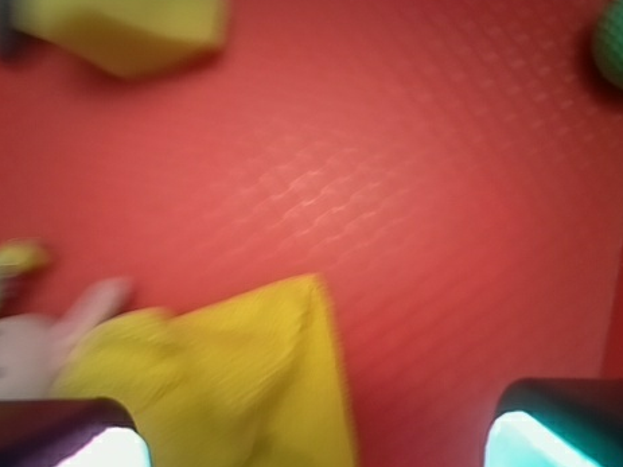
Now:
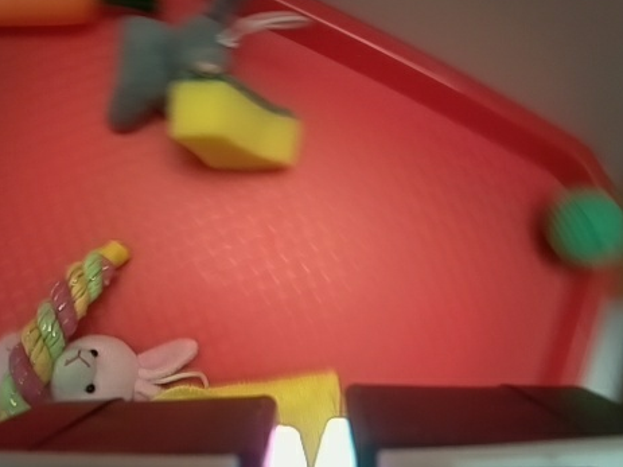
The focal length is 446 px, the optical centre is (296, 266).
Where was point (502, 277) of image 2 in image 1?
[547, 137]
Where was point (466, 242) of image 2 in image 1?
[485, 100]
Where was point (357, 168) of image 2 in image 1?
[313, 35]
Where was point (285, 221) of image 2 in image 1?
[231, 125]
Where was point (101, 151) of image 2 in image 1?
out of view
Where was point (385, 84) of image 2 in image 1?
out of view
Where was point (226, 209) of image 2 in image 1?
[153, 127]
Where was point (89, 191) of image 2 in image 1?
out of view
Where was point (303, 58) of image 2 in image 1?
out of view
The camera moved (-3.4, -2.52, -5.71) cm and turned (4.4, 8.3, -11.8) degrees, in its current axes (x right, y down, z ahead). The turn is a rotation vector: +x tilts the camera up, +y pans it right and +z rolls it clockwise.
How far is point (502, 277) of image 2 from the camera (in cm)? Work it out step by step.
In image 1: (547, 137)
Lens distortion: too large to triangulate
Estimated depth: about 24.6 cm
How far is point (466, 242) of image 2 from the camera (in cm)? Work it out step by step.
In image 1: (485, 100)
Lens distortion: small
With the camera's turn undone = (485, 100) rotated by (-4.4, -8.3, 11.8) degrees = (434, 178)
Parallax in y = 178 - 242 = -64 px
Pixels from centre = 178 - 266 = -88 px
Depth = (focal length * move down - pixels from centre * move ahead) / parallax = (446 * (-2.52) - (-88) * (-5.71)) / (-64) = (-1123.92 - 502.48) / (-64) = -1626.4 / (-64) = 25.4 cm
